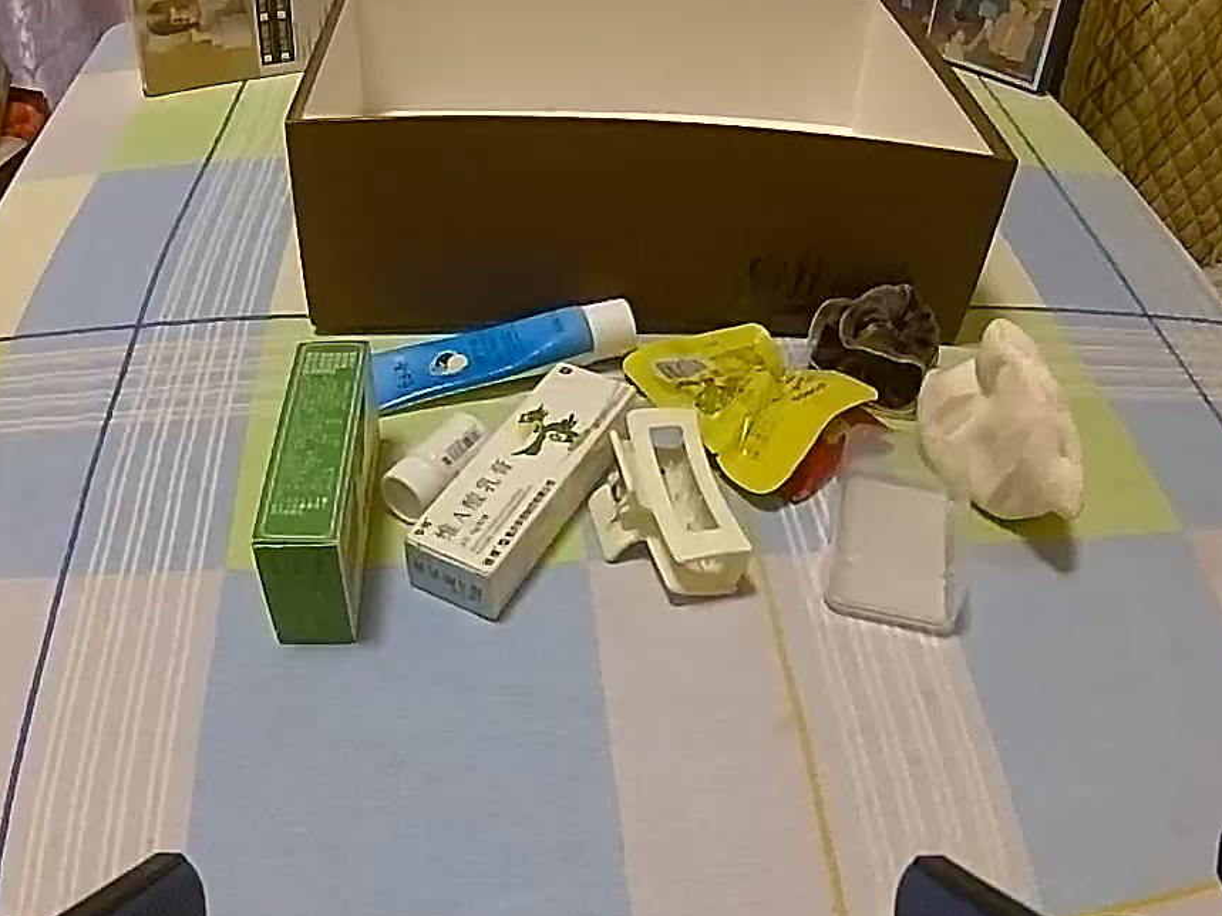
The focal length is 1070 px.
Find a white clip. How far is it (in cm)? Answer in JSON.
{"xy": [662, 497], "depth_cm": 41.7}
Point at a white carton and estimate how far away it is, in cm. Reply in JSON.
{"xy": [495, 522], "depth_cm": 40.8}
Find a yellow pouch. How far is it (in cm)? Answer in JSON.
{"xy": [764, 413], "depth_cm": 46.4}
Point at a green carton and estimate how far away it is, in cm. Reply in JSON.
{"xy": [313, 509], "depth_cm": 36.8}
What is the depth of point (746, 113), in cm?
67.1
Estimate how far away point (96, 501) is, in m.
0.446
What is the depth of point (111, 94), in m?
0.693
